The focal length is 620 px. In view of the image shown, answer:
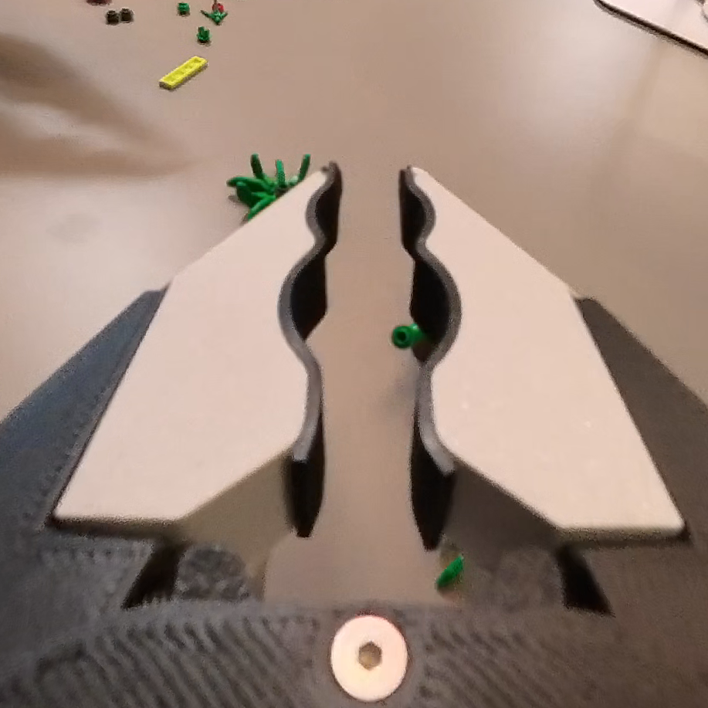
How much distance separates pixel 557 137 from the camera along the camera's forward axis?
31.9 cm

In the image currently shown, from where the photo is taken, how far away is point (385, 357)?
0.223 meters

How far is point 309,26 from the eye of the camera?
35.7cm

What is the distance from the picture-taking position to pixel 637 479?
7.1cm

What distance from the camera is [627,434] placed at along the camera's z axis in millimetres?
75

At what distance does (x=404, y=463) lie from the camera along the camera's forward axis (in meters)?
0.201

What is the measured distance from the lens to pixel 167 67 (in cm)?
31.1

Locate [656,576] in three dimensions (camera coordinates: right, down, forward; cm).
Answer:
(2.9, 2.0, 6.4)

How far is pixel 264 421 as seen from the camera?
7.8cm

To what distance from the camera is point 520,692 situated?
0.054 meters
